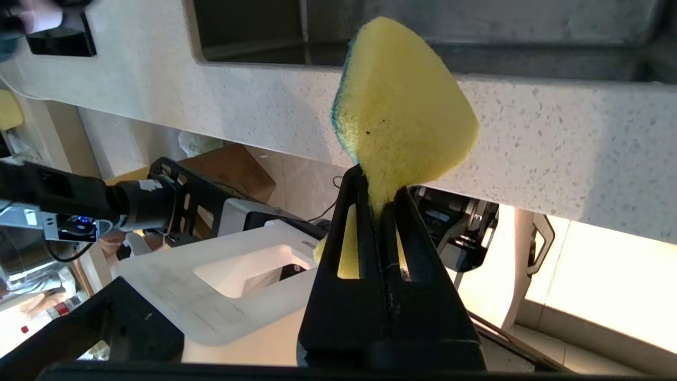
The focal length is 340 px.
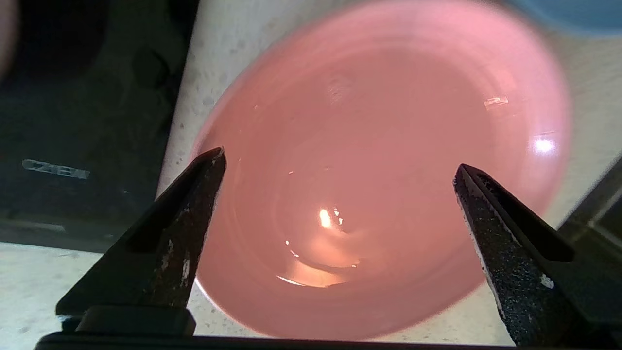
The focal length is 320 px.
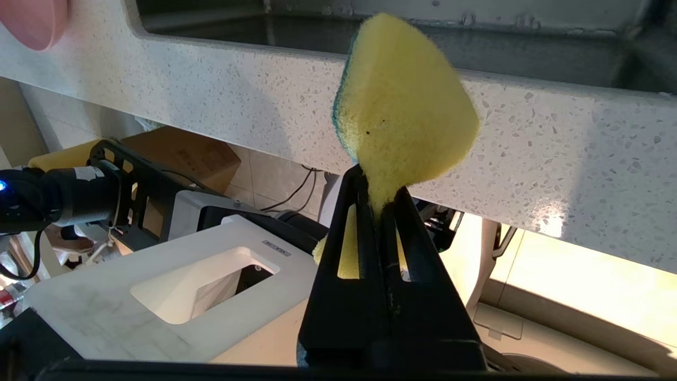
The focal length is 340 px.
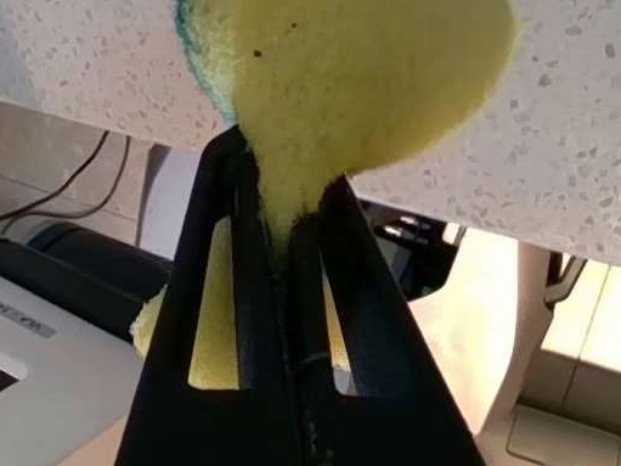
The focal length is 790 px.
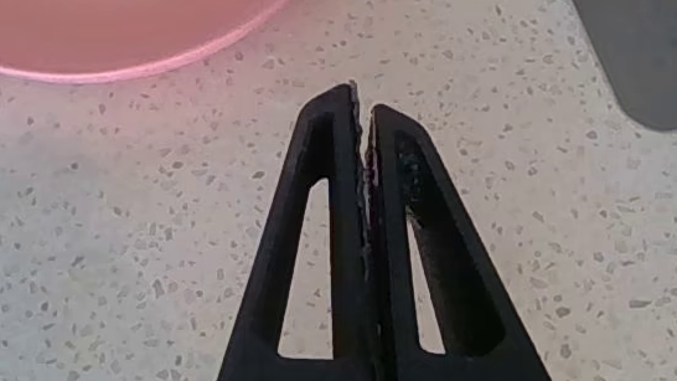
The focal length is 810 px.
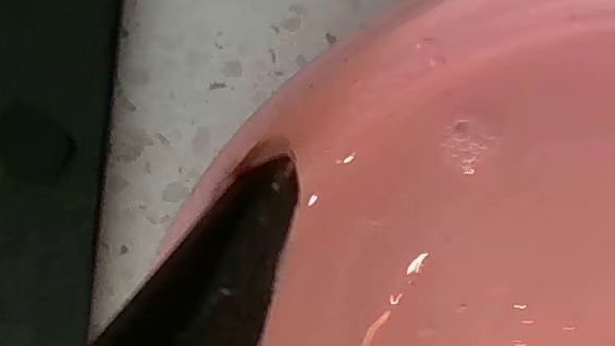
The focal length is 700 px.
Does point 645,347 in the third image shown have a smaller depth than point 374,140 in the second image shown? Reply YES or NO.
NO
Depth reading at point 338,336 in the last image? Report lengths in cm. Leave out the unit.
15.5
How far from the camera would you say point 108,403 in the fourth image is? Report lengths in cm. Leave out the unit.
35.3
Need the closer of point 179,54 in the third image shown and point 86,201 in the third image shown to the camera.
point 179,54 in the third image shown
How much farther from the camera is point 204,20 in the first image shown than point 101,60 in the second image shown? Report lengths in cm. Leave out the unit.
34.1
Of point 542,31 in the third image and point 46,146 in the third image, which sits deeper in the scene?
point 46,146 in the third image
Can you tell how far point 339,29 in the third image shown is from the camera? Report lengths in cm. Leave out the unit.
43.7
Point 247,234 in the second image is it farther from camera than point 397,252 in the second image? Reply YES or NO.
NO
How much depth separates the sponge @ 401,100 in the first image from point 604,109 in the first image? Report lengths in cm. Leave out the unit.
10.0
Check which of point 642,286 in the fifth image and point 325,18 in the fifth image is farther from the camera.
point 325,18 in the fifth image
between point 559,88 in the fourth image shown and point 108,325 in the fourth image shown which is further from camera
point 108,325 in the fourth image shown
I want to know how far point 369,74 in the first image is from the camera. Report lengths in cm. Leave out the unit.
12.2
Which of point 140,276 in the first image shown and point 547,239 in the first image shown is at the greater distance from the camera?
point 547,239 in the first image shown
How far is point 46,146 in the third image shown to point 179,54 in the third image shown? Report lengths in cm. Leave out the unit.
321.0
